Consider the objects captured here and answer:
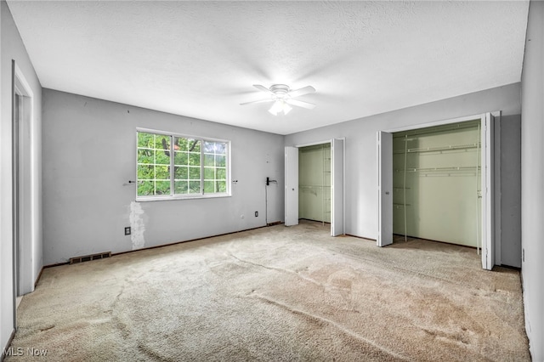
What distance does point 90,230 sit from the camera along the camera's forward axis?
3811 mm

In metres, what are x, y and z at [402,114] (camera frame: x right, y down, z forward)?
(2.41, -1.23, 4.49)

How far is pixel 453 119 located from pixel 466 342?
3.35 meters

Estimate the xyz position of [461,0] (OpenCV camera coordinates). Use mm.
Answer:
(1408, -1339, 1800)

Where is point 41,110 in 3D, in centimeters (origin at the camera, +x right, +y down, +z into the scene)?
(-325, -100, 342)

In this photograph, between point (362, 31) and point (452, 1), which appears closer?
point (452, 1)

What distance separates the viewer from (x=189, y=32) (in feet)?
7.11

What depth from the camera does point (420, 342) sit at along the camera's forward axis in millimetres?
1858

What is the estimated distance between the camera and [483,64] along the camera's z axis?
2799 millimetres

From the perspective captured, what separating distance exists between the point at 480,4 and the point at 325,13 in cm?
116

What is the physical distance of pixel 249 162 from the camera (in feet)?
19.9

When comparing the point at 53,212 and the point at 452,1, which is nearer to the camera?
the point at 452,1

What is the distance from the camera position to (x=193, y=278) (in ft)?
10.1

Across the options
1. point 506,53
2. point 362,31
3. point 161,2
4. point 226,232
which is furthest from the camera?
point 226,232

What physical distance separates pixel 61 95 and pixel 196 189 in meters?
2.62

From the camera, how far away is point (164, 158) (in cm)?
471

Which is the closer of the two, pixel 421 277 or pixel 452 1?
pixel 452 1

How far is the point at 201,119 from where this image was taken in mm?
5184

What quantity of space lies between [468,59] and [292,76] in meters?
1.94

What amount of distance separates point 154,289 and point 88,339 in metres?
0.87

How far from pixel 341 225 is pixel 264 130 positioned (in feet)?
9.93

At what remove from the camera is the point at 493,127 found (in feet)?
11.3

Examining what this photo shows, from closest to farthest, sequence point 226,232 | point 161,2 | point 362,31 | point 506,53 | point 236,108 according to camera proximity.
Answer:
point 161,2, point 362,31, point 506,53, point 236,108, point 226,232
